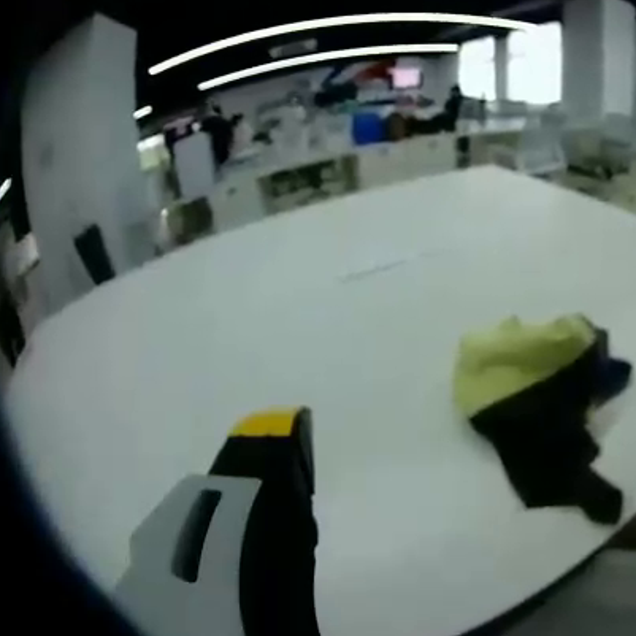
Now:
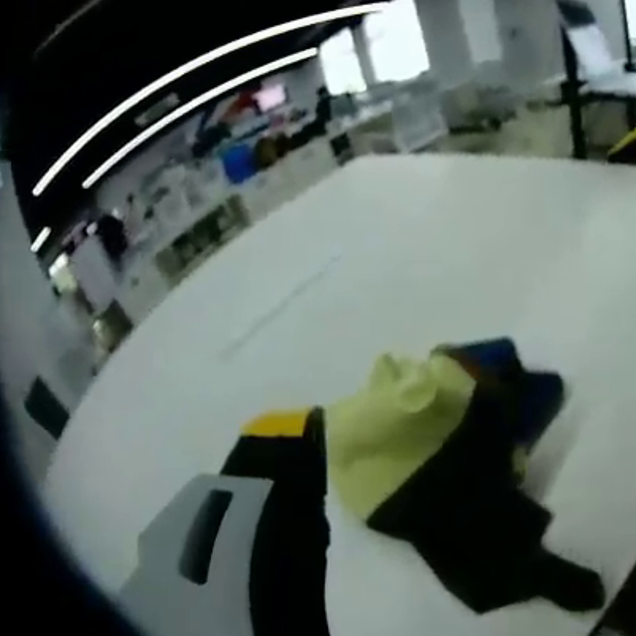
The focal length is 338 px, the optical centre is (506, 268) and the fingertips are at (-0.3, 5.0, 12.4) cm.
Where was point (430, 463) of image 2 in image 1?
[543, 382]
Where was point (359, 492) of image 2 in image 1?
[477, 392]
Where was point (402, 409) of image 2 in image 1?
[546, 337]
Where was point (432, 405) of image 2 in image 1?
[566, 339]
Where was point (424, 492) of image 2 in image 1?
[528, 403]
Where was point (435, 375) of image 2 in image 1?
[571, 323]
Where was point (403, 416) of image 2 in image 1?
[545, 340]
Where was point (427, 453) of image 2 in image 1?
[544, 374]
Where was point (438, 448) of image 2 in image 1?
[553, 373]
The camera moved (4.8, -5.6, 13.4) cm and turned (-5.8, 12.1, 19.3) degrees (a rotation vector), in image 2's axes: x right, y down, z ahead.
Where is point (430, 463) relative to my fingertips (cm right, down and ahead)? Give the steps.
Match in image 1: (543, 382)
Lens distortion: too large to triangulate
Estimated depth ≈ 18.7 cm
Right of the camera ≈ -4.9 cm
Down from the camera ≈ 12.6 cm
Offset = (right, down, depth) - fingertips = (-4.9, 12.6, 18.7) - (-0.3, 5.0, 12.4) = (-4.6, 7.6, 6.3) cm
Between the fingers? no
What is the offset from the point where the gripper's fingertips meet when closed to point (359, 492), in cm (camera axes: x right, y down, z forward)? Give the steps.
Match in image 1: (477, 392)
Lens distortion: too large to triangulate
Estimated depth ≈ 18.5 cm
Right of the camera ≈ -10.6 cm
Down from the camera ≈ 16.0 cm
Offset = (right, down, depth) - fingertips = (-10.6, 16.0, 18.5) - (-0.3, 5.0, 12.4) = (-10.3, 11.0, 6.1) cm
Between the fingers? no
